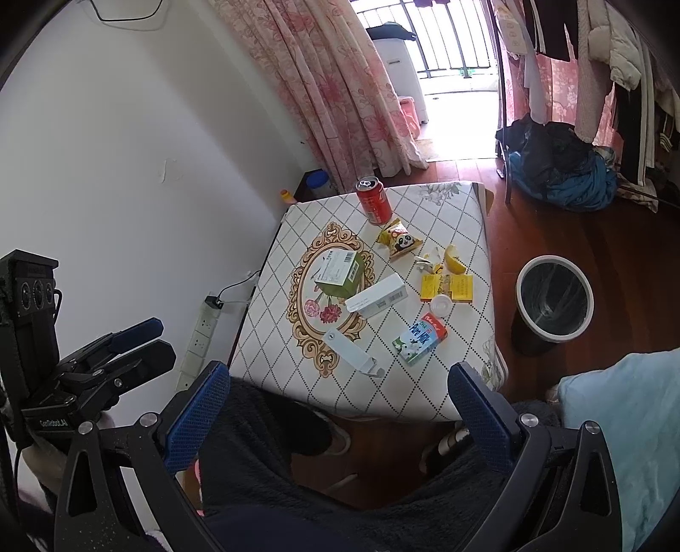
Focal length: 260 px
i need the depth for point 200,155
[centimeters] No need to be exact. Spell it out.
eighty-six centimetres

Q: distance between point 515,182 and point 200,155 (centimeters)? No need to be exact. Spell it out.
one hundred forty-eight centimetres

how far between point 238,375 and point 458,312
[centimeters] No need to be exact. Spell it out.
fifty centimetres

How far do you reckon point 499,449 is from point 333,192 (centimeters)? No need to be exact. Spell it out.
one hundred forty-two centimetres

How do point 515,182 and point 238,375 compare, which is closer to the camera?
point 238,375

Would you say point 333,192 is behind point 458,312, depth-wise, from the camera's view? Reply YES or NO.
YES

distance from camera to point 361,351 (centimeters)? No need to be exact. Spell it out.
forty-seven centimetres

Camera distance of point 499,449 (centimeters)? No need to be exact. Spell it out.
six centimetres

